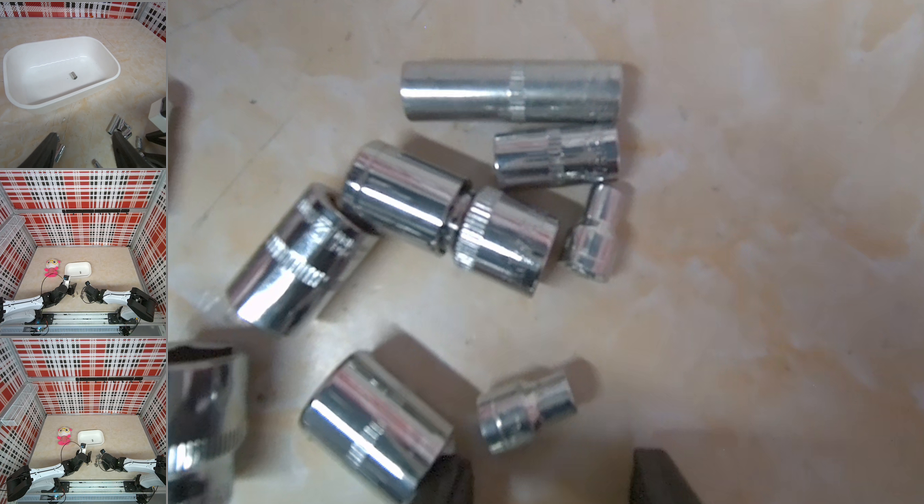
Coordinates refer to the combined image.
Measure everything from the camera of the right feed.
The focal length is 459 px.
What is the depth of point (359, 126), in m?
0.11
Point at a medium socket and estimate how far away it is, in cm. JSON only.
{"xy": [383, 429], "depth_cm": 9.1}
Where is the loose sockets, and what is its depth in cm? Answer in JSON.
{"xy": [447, 217], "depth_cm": 9.2}
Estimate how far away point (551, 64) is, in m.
0.10
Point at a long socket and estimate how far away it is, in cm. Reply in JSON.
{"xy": [508, 90], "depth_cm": 9.7}
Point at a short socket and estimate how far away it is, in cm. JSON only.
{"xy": [528, 406], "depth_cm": 9.6}
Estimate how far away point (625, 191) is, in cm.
10.5
